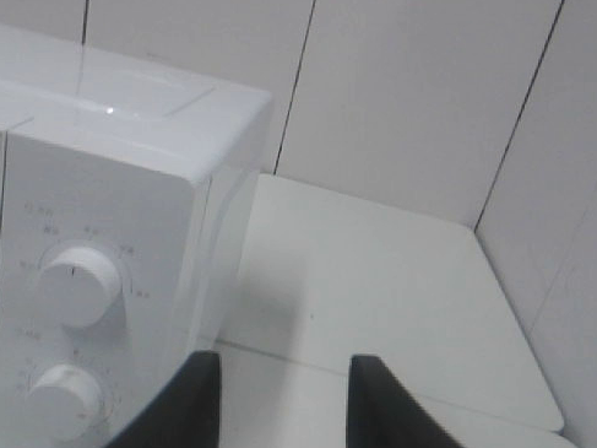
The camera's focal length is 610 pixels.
Along the gripper's forward direction, how far do the fingertips have left to the white microwave at (75, 179)? Give it in inches. Reply in plain English.
Roughly 7.0 inches ahead of the tips.
gap between jaw tips and the timer knob at (77, 286)? Give it in inches. Reply in plain English.
I estimate 8.1 inches.
How much left-right adjustment before the fingers are lined up with the white microwave at (75, 179)? Give it in inches. Reply in plain English.
It comes to 3.8 inches left.
